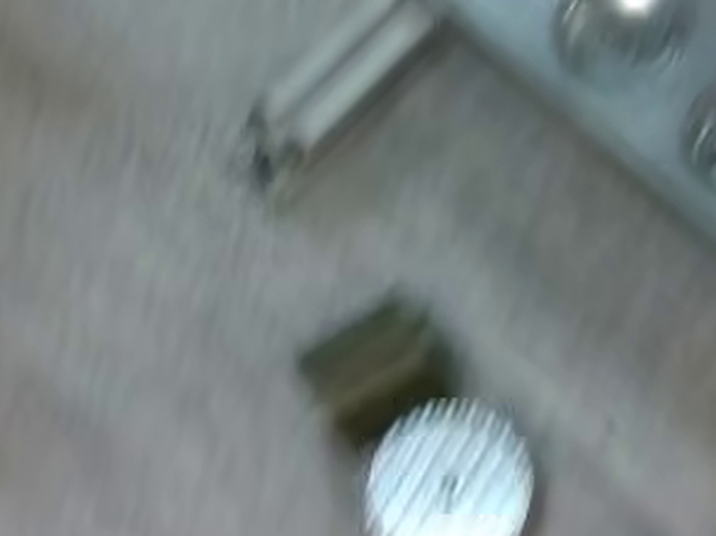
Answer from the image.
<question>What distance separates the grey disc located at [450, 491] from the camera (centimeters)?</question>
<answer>43.0 centimeters</answer>
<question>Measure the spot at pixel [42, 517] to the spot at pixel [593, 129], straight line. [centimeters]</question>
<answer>21.6 centimeters</answer>
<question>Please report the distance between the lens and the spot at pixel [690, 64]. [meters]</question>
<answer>0.416 meters</answer>
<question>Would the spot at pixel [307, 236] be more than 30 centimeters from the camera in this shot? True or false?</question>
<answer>True</answer>
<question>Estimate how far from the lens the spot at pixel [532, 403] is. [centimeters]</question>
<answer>45.6 centimeters</answer>
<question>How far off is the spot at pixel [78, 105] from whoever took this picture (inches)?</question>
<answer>20.3 inches</answer>
